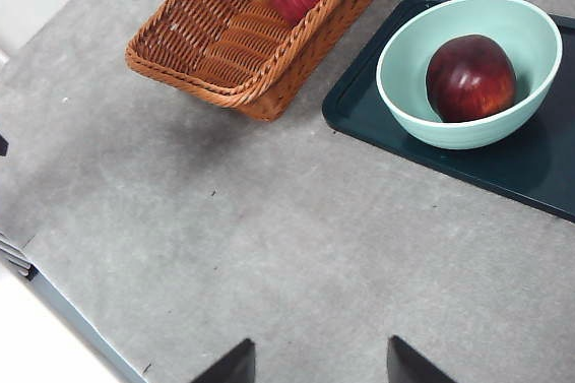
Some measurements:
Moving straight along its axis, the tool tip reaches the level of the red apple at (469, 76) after 217mm.
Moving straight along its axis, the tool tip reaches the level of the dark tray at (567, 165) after 206mm.
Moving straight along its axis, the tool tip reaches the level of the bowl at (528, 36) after 245mm.
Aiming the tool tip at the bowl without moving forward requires 145mm to the right and 90mm up.
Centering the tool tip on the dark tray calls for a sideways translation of 168mm to the right.
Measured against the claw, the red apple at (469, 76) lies right.
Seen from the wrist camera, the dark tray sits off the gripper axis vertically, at 8mm up.
